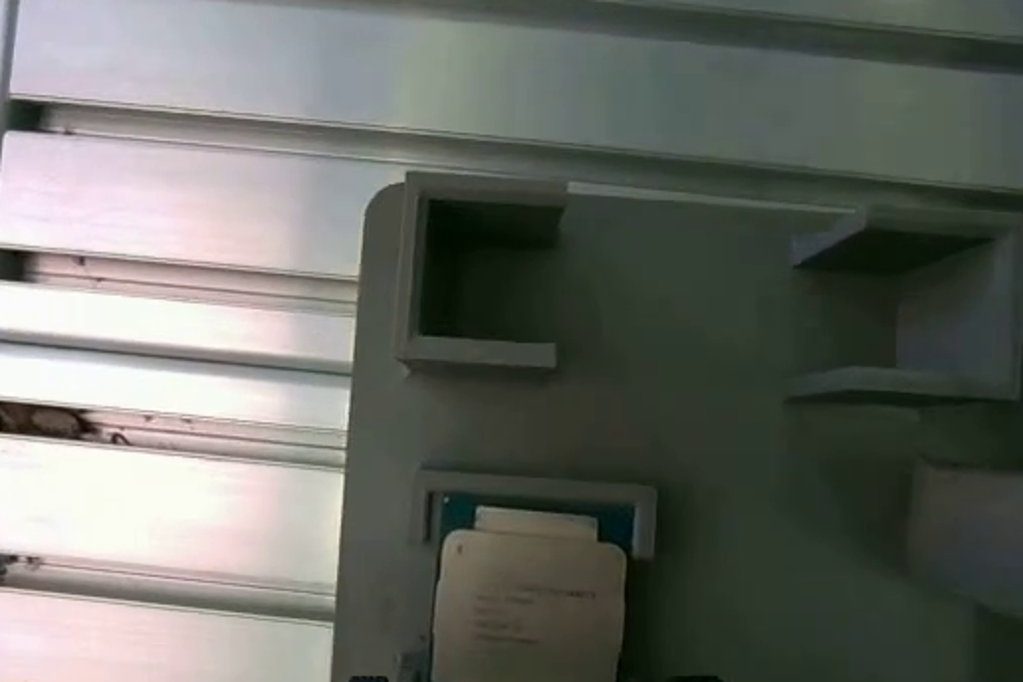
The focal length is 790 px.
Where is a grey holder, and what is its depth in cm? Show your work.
Location: (464, 221)
Edges: (474, 368), (485, 178)
Apparent size = √((485 - 474)² + (368 - 178)²) = 190 px
Actual size ≈ 4.0 cm
Distance from the camera = focal length × actual size / apparent size = 790 × 4.0 / 190 = 16.6 cm
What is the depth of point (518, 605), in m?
0.180
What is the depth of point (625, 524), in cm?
18.4
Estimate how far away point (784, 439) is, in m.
0.194
